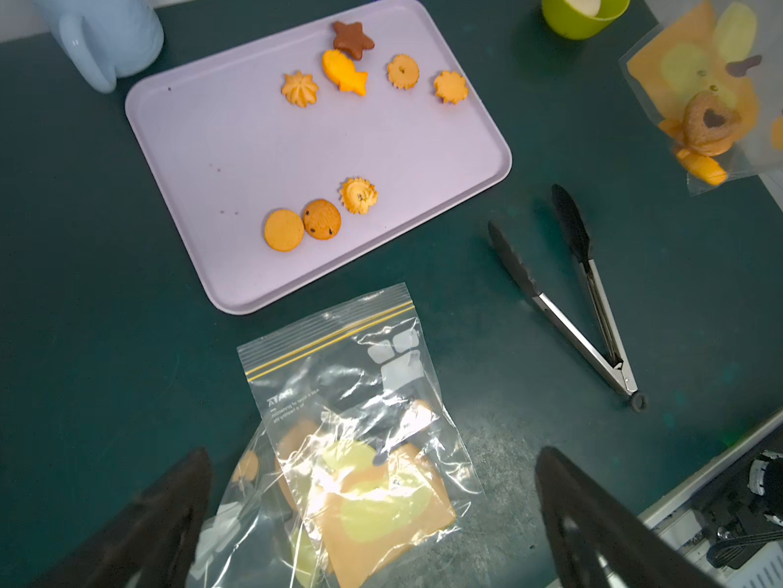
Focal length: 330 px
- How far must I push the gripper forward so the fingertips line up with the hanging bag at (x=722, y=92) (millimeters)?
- 247 millimeters.
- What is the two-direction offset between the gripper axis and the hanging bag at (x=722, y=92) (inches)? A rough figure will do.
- Right 11 inches / up 4 inches.
